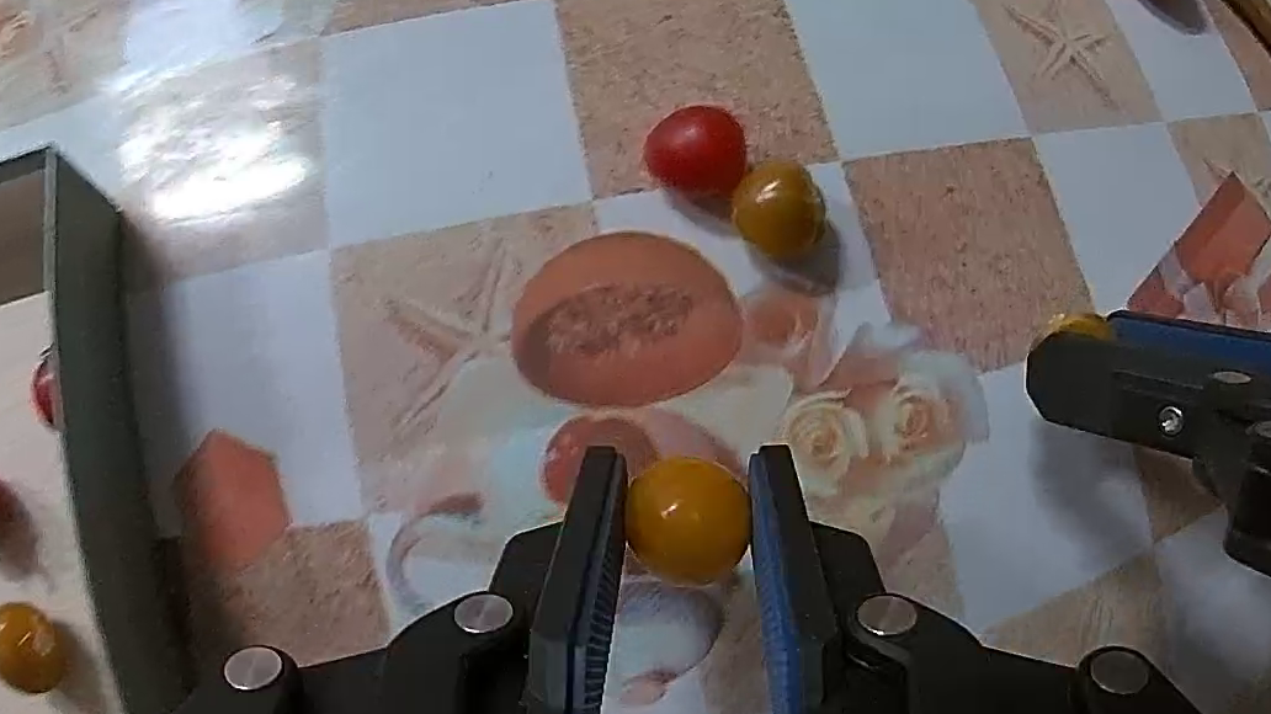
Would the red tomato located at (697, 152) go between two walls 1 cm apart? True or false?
False

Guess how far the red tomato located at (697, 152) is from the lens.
Around 17.3 cm.

